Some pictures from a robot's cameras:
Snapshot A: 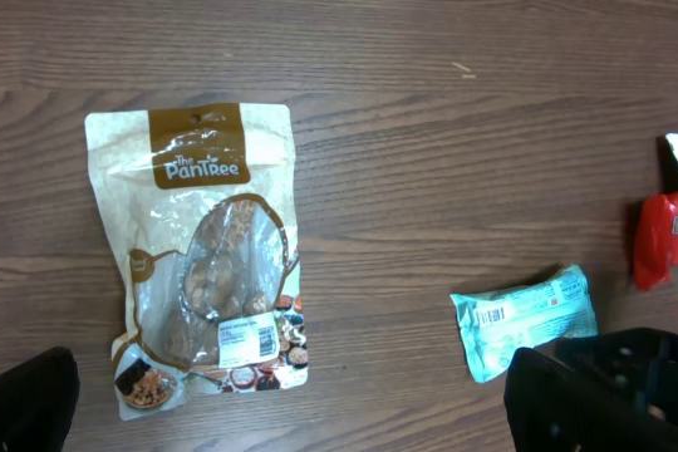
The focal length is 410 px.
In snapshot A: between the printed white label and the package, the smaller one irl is the printed white label.
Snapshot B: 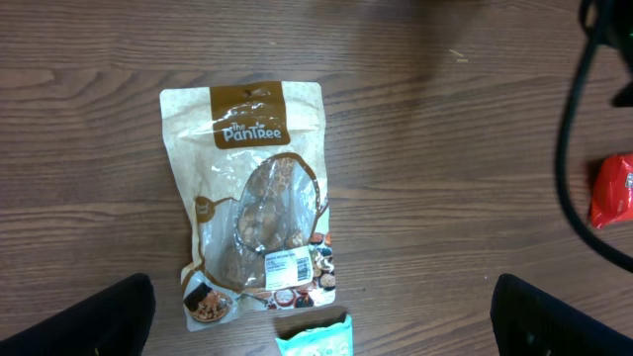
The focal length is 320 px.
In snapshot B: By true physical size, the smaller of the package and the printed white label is the printed white label.
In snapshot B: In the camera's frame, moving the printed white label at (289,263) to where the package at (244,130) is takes 0.039 meters to the left, 0.128 meters up and 0.019 meters back.
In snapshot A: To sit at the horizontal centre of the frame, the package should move right.
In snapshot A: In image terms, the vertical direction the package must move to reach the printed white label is down.
